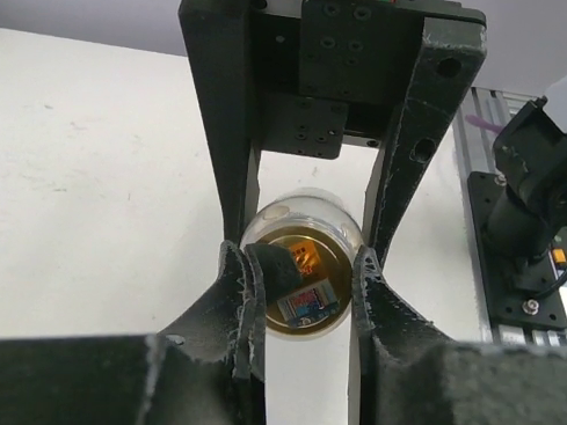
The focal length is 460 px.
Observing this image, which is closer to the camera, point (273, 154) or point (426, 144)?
point (426, 144)

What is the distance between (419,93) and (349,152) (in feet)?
1.27

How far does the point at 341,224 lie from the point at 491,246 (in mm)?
334

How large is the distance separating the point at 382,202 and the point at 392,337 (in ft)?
0.34

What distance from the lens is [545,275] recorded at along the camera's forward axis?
415 mm

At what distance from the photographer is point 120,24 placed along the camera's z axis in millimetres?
693

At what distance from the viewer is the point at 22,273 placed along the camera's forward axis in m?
0.40

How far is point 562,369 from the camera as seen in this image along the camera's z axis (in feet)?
0.10

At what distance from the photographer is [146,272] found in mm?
406

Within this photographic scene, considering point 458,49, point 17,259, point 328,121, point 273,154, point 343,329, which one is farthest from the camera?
point 273,154

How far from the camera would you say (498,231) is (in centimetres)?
42.4

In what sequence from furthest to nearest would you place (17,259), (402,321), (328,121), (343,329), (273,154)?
(273,154) → (17,259) → (343,329) → (328,121) → (402,321)

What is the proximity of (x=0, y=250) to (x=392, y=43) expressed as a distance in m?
0.40

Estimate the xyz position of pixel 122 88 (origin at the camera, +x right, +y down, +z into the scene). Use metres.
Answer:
(-0.207, -0.160, 0.596)

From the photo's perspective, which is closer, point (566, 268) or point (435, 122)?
point (435, 122)

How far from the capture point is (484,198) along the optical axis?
0.48 m

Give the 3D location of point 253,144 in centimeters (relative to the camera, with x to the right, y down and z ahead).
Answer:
(-1.2, -2.8, 18.9)

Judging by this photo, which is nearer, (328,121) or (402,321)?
(402,321)

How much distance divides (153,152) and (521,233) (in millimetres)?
390

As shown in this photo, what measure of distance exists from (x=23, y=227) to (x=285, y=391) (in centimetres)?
28.5

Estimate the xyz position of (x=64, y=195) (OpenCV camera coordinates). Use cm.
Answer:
(-21.6, -1.7, 46.4)

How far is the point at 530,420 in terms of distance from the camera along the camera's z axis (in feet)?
0.10

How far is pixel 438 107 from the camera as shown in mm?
154
